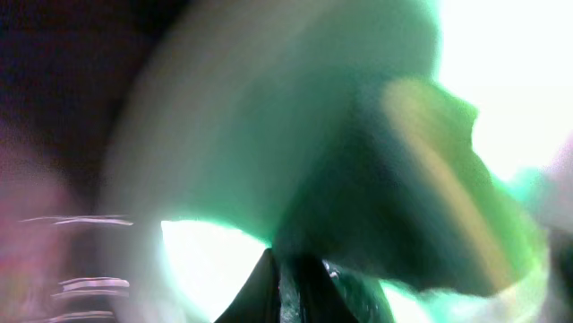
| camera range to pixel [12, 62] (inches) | 2.6 |
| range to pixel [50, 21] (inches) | 2.6 |
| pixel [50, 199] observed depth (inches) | 3.2 |
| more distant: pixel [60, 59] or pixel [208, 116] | pixel [208, 116] |
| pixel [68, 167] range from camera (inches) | 3.1 |
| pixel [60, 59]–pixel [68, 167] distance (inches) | 1.1 |
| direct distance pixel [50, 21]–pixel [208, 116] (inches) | 1.7 |
